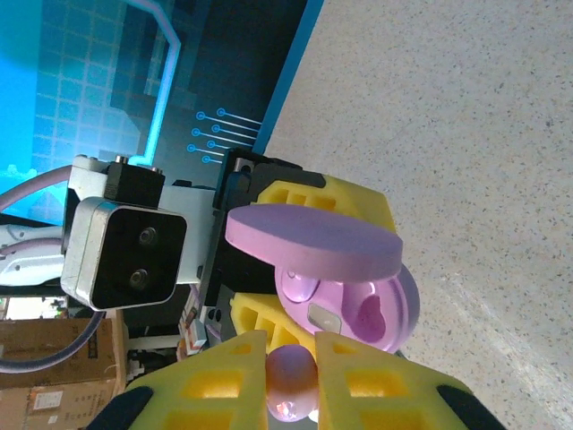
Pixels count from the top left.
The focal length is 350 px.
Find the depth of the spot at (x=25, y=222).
67.6 cm

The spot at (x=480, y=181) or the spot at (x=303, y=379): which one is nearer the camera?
the spot at (x=303, y=379)

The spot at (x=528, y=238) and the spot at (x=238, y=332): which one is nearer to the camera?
the spot at (x=238, y=332)

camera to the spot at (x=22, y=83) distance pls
56.8 cm

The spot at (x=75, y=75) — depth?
59.2 cm

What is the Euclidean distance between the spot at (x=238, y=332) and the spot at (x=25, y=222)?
71.4 cm

